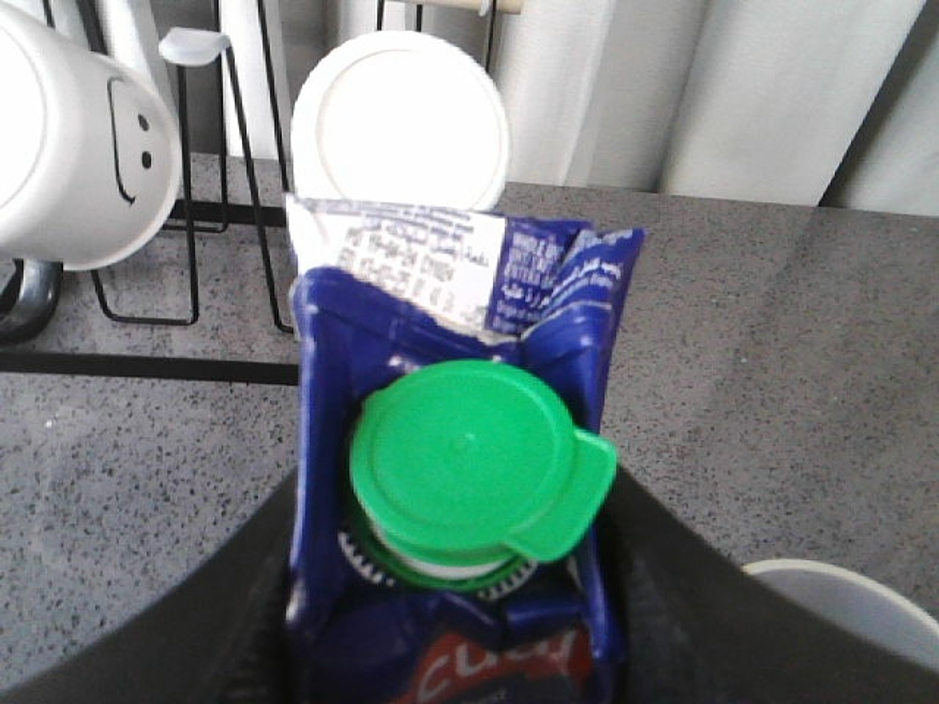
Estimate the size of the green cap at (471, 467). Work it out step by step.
Actual span ≈ 3.2 cm
Opposite edges: (351, 467), (615, 467)
Span in the image = 615 − 351 = 264 px
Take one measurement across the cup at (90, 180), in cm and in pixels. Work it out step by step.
Actual span ≈ 8.5 cm
Opposite edges: (90, 53), (90, 269)
Span in the image = 269 − 53 = 216 px
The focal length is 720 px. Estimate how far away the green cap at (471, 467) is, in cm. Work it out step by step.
Distance from the camera = focal length × actual span / span in the image = 720 × 3.2 / 264 = 8.7 cm
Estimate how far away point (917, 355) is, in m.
0.418
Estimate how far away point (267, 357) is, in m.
0.353
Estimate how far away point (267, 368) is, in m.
0.347
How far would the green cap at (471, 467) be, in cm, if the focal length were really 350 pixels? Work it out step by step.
Distance from the camera = focal length × actual span / span in the image = 350 × 3.2 / 264 = 4.2 cm
